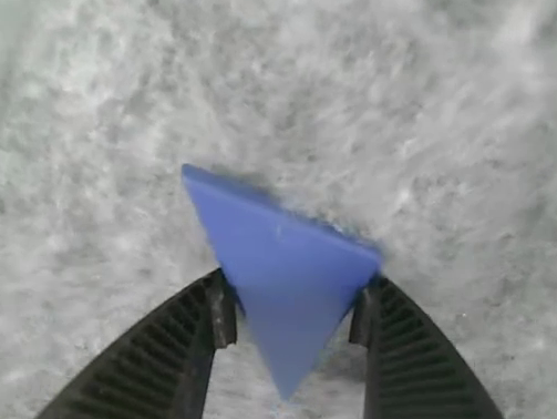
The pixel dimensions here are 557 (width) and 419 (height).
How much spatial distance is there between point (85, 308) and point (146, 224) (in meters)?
0.030

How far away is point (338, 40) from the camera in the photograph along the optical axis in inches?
3.73

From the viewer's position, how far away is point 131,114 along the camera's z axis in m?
0.102

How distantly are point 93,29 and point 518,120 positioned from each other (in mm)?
85

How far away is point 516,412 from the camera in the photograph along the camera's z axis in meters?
0.137

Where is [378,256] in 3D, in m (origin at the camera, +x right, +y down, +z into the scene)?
(0.023, 0.011, 0.113)

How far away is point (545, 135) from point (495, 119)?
1.1cm

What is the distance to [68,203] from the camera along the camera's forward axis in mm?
112

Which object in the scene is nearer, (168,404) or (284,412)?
(168,404)

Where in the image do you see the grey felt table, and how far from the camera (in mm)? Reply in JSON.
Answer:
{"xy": [447, 64], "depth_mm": 96}

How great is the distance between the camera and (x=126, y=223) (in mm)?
114

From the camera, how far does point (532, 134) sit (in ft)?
0.334

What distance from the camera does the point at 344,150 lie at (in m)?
0.105

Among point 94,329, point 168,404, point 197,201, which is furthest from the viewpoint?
point 94,329

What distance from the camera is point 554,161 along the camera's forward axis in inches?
4.10

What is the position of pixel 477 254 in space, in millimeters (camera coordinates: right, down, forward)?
(46, 10, 115)

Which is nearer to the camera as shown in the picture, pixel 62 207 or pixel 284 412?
pixel 62 207

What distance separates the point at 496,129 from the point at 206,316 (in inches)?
2.83

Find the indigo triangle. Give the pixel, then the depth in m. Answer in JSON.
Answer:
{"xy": [281, 257], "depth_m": 0.110}
